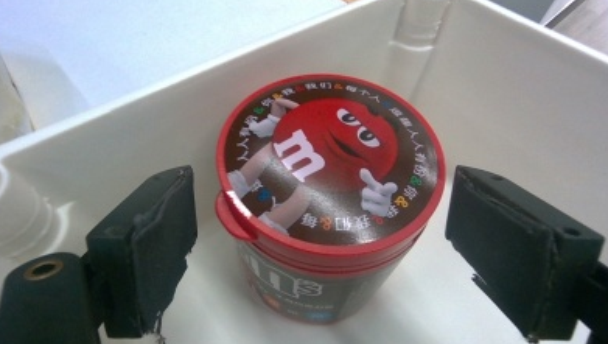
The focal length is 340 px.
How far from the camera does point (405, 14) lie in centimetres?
15.1

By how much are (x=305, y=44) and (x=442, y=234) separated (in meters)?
0.109

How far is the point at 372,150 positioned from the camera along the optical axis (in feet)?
0.308

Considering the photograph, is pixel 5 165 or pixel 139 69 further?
pixel 139 69

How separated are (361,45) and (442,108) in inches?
2.20

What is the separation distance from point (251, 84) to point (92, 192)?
6.3 cm

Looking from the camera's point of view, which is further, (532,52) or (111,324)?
(532,52)

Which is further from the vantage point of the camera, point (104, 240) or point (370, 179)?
point (370, 179)

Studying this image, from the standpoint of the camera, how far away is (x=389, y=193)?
0.284 feet

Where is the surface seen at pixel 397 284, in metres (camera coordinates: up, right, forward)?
(-0.049, 0.041, 0.150)

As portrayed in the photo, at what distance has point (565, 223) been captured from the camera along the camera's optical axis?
68 millimetres

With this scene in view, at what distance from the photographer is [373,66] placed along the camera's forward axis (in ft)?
0.537

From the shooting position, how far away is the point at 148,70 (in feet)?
0.737

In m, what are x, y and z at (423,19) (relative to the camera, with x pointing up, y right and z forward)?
(0.068, 0.053, 0.151)

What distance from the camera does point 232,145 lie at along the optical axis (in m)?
0.095

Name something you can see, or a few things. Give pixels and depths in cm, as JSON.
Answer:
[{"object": "small round candy tub", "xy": [330, 206], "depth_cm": 8.4}]

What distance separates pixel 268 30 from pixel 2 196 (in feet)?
0.722

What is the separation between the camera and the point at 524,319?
0.072 metres
